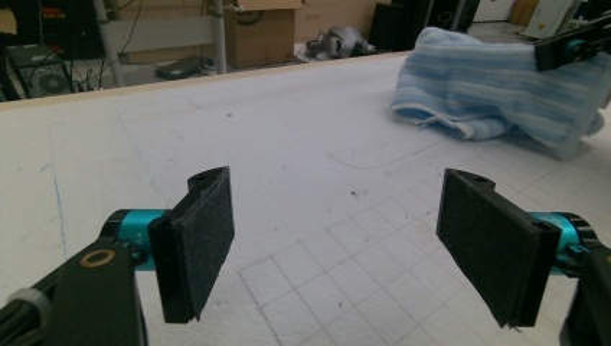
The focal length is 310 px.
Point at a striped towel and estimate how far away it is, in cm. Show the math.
Location: (474, 88)
Edges: (495, 136), (509, 44)
Apparent size = √((509 - 495)² + (136 - 44)²) = 93 px
Real size ≈ 8.7 cm
Distance = focal length · real size / apparent size = 310 · 8.7 / 93 = 29.0 cm
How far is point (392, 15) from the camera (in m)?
2.498
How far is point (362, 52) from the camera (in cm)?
235.1
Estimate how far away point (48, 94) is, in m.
1.293
